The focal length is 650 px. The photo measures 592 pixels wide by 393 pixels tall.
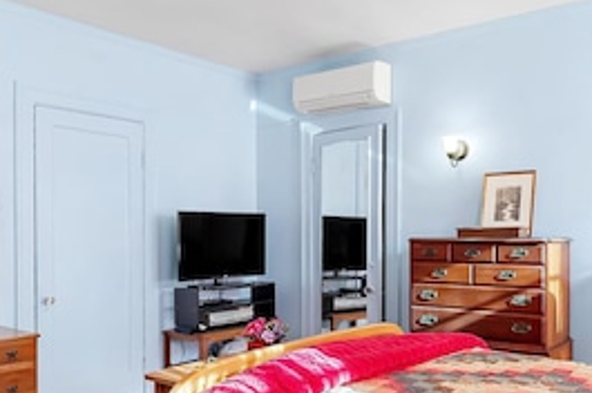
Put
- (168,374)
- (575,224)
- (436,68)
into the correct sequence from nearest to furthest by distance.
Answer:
(168,374) → (575,224) → (436,68)

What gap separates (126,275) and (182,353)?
82cm

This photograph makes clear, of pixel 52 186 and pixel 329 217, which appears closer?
pixel 52 186

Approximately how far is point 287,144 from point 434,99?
1.41 m

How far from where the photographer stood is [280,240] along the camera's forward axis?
5.64 metres

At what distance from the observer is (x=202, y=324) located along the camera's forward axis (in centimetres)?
481

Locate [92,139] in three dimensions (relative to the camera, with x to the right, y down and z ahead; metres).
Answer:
(-1.42, -0.37, 4.72)

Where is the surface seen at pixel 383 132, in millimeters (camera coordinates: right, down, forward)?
(677, -459, 5054)

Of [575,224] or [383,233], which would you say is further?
[383,233]

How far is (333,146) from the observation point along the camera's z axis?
5.34m

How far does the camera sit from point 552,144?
421 centimetres

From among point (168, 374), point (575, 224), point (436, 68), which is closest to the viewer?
point (168, 374)

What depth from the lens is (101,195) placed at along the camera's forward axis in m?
4.75

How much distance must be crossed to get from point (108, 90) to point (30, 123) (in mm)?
667

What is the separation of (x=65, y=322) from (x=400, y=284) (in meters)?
2.41

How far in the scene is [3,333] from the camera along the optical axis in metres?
3.71

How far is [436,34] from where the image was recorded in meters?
4.78

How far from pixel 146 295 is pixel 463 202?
248 cm

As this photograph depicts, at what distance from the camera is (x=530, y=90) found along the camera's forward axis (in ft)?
14.2

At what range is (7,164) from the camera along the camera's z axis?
4.24 meters

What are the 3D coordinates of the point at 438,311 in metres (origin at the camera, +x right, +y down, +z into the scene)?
(0.91, 0.74, 4.01)

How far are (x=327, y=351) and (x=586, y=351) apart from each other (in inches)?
92.2
